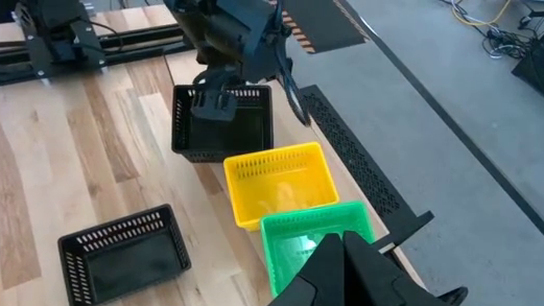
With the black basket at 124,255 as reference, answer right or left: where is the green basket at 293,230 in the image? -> right
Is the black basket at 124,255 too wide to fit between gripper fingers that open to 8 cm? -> yes
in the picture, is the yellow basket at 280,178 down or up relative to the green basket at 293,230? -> up
